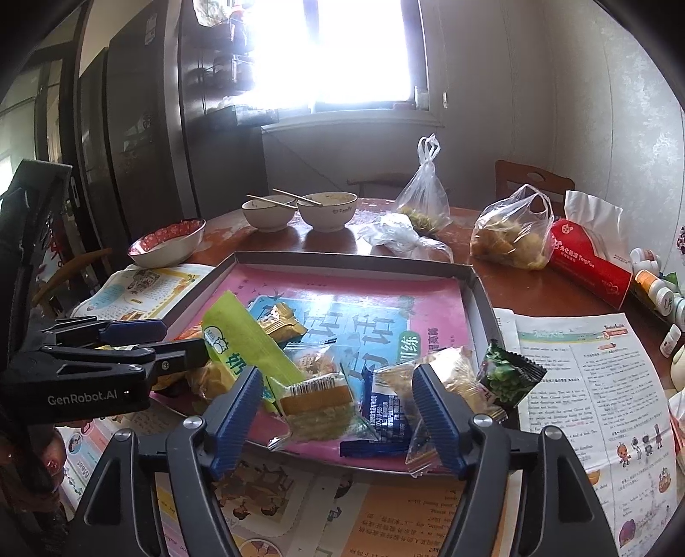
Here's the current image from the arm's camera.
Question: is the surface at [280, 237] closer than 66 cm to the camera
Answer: Yes.

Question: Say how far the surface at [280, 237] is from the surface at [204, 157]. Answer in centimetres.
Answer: Approx. 68.0 cm.

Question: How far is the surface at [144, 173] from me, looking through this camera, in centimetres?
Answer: Approx. 72.1 cm.

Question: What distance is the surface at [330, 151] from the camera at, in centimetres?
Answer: Approx. 116.8 cm.

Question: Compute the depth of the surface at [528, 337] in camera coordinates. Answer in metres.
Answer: Approx. 0.226 m.

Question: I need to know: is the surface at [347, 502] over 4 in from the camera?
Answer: Yes.

